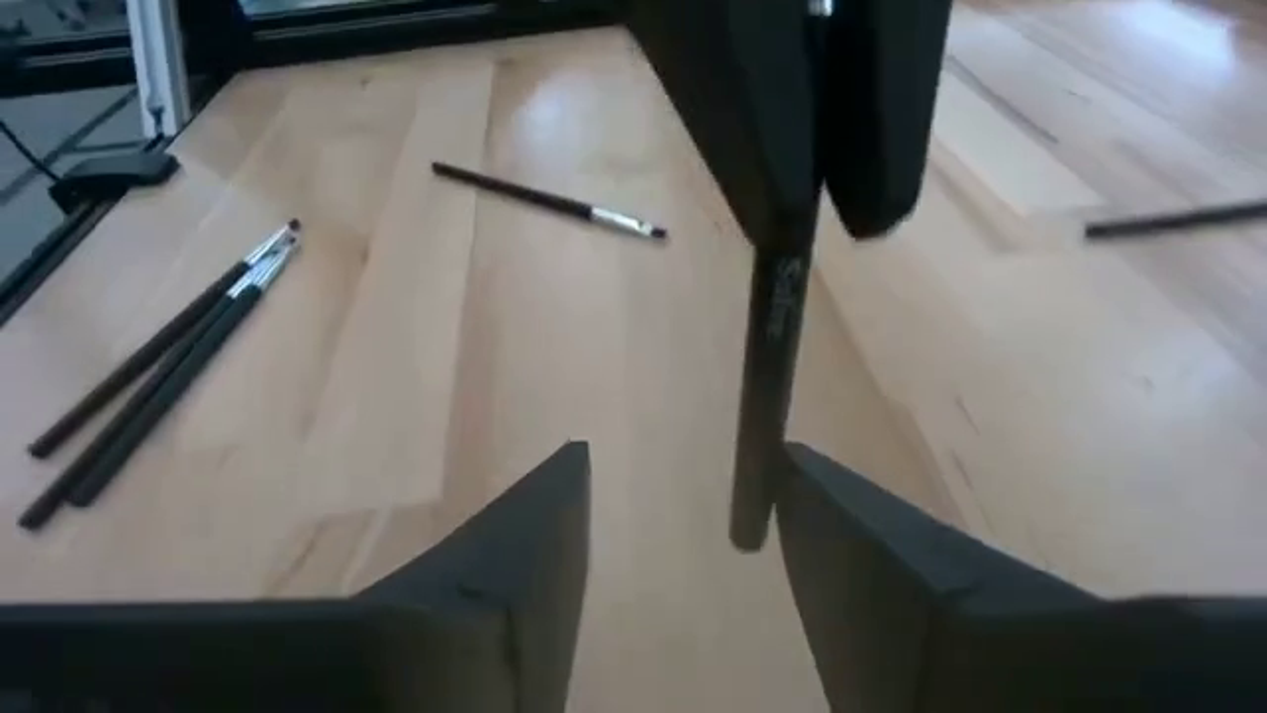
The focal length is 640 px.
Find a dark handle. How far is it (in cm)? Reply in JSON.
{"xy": [200, 353], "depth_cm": 24.0}
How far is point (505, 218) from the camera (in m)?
0.296
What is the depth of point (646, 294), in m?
0.249
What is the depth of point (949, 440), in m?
0.188
